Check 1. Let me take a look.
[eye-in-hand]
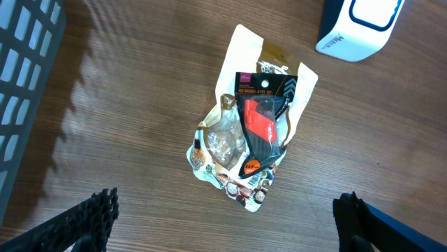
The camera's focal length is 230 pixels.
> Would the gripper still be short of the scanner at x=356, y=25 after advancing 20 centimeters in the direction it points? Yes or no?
yes
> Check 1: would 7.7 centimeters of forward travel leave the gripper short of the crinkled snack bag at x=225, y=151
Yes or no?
yes
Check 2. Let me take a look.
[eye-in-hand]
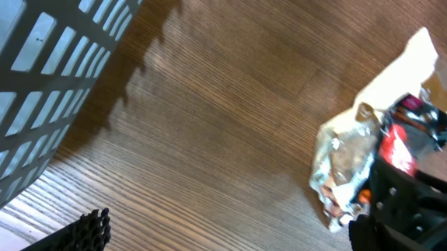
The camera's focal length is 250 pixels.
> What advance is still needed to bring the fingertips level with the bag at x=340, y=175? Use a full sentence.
Counting only the direction the gripper points, the bag at x=340, y=175 is ahead of the jaw tips by 17.0 centimeters.
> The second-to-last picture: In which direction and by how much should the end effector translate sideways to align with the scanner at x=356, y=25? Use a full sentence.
In the left-right direction, the scanner at x=356, y=25 is displaced from the claw by 18.2 centimeters to the right.
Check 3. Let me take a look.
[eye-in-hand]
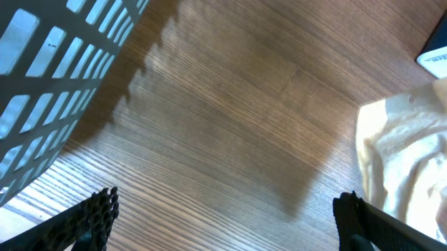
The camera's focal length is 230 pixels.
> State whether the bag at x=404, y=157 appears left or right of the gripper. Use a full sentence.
The bag at x=404, y=157 lies to the gripper's right.
